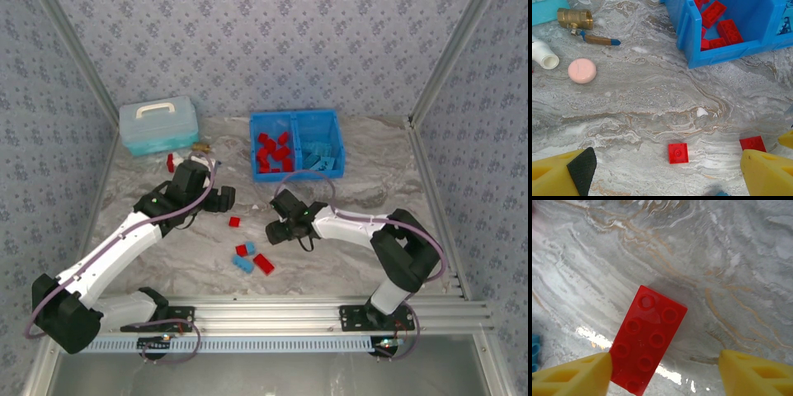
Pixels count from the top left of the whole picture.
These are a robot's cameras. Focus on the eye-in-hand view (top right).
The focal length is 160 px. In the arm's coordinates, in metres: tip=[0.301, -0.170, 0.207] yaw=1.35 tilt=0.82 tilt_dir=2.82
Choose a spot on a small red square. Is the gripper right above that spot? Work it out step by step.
Small red square: pixel (678, 153)
Where the gripper would land: (654, 159)
Offset right in the image ≈ 0.039 m
Offset up in the image ≈ 0.009 m
Image right, in the arm's axes = (cos(yaw), sin(yaw)) = (cos(1.35), sin(1.35)) = (0.219, 0.976)
Image up, in the arm's axes = (-sin(yaw), cos(yaw)) = (-0.976, 0.219)
Move = offset right × image right + offset up × image up = 0.039 × (0.219, 0.976) + 0.009 × (-0.976, 0.219) = (0.000, 0.040) m
Goal = tip + move = (0.301, -0.170) + (0.000, 0.040) = (0.301, -0.130) m
Length of the move = √(0.000² + 0.040²) = 0.040 m
Lined up (within 0.02 m)? 0.040 ≥ 0.02, so no
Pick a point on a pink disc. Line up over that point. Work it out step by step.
Pink disc: pixel (582, 70)
Where the gripper would land: (654, 159)
Offset right in the image ≈ -0.135 m
Offset up in the image ≈ 0.150 m
Image right, in the arm's axes = (cos(yaw), sin(yaw)) = (cos(1.35), sin(1.35)) = (0.219, 0.976)
Image up, in the arm's axes = (-sin(yaw), cos(yaw)) = (-0.976, 0.219)
Move = offset right × image right + offset up × image up = -0.135 × (0.219, 0.976) + 0.150 × (-0.976, 0.219) = (-0.176, -0.099) m
Goal = tip + move = (0.301, -0.170) + (-0.176, -0.099) = (0.125, -0.269) m
Length of the move = √((-0.176)² + (-0.099)²) = 0.202 m
Lined up before moving (within 0.02 m)? 0.202 ≥ 0.02, so no
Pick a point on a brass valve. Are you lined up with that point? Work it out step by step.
Brass valve: pixel (577, 19)
Where the gripper would land: (654, 159)
Offset right in the image ≈ -0.158 m
Offset up in the image ≈ 0.256 m
Image right, in the arm's axes = (cos(yaw), sin(yaw)) = (cos(1.35), sin(1.35)) = (0.219, 0.976)
Image up, in the arm's axes = (-sin(yaw), cos(yaw)) = (-0.976, 0.219)
Move = offset right × image right + offset up × image up = -0.158 × (0.219, 0.976) + 0.256 × (-0.976, 0.219) = (-0.284, -0.098) m
Goal = tip + move = (0.301, -0.170) + (-0.284, -0.098) = (0.017, -0.268) m
Length of the move = √((-0.284)² + (-0.098)²) = 0.300 m
Lined up (within 0.02 m)? 0.300 ≥ 0.02, so no
